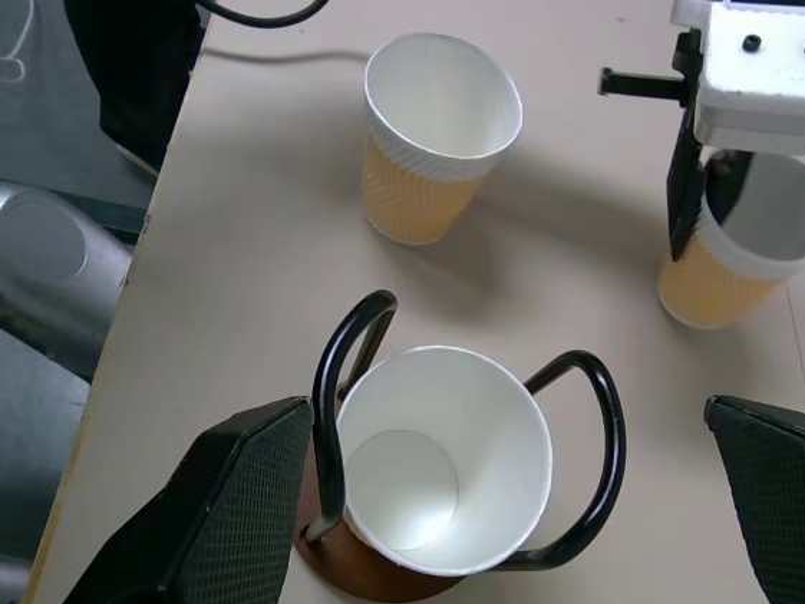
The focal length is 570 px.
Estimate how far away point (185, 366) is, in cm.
26.1
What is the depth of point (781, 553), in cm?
8.0
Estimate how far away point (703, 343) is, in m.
0.357
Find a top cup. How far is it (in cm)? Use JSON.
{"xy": [445, 108], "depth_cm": 29.6}
